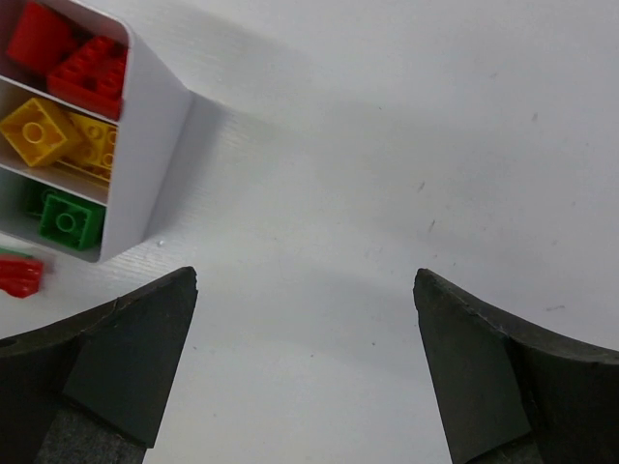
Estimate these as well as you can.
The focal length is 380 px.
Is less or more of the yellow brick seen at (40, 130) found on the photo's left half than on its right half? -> more
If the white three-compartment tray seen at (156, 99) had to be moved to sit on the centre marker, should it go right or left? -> right
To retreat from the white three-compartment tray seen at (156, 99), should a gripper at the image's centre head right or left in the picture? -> right
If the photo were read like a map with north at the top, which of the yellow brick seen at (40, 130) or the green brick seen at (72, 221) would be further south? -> the green brick
